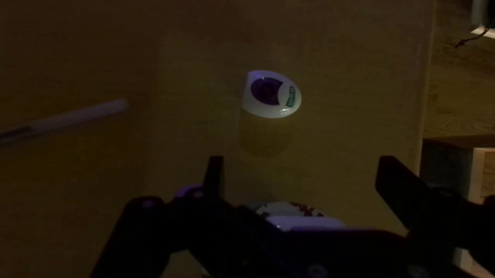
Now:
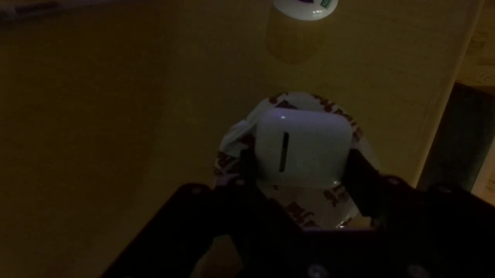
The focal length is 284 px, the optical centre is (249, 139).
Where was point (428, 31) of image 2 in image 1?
[386, 115]
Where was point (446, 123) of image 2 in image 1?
[423, 178]
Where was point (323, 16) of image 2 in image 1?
[290, 113]
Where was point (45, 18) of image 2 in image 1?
[19, 144]
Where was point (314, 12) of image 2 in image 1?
[281, 111]
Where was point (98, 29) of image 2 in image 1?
[73, 148]
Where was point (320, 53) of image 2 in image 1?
[293, 145]
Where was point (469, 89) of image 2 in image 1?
[435, 143]
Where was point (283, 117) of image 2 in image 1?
hidden
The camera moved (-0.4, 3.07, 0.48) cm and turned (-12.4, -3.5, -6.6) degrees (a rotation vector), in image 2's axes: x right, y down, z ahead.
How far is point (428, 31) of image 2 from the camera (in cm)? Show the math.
In image 1: (386, 115)
Lens distortion: small
Corrected for the turn = (386, 115) rotated by (12.4, 3.5, 6.6) degrees = (419, 68)
Parallax in y = 68 - 31 = 37 px
Pixels from centre = 68 - 139 = -71 px
Depth = (focal length * move down - pixels from centre * move ahead) / parallax = (284 * 3.07 - (-71) * 0.48) / 37 = (871.88 - (-34.08)) / 37 = 905.96 / 37 = 24.5 cm
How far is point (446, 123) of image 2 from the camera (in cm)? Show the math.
In image 1: (423, 178)
Lens distortion: small
Corrected for the turn = (423, 178) rotated by (12.4, 3.5, 6.6) degrees = (443, 138)
Parallax in y = 138 - 123 = 15 px
Pixels from centre = 138 - 139 = -1 px
Depth = (focal length * move down - pixels from centre * move ahead) / parallax = (284 * 3.07 - (-1) * 0.48) / 15 = (871.88 - (-0.48)) / 15 = 872.36 / 15 = 58.2 cm
